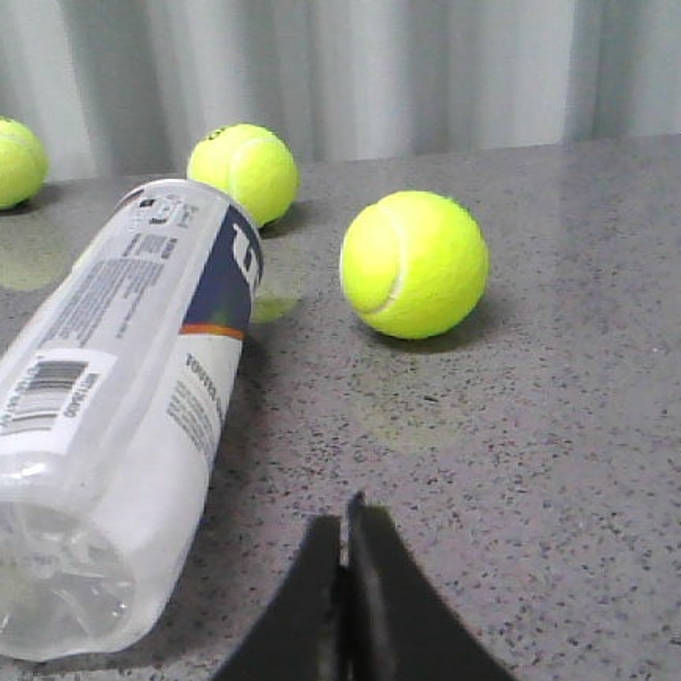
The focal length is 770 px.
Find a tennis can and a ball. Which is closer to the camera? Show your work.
Tennis can: pixel (115, 410), depth ≈ 20.5 cm
Ball: pixel (413, 264), depth ≈ 32.3 cm
Comparison: 20.5 < 32.3
Closer to the camera: tennis can
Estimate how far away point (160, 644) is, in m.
0.22
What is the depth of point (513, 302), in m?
0.39
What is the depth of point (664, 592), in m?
0.22
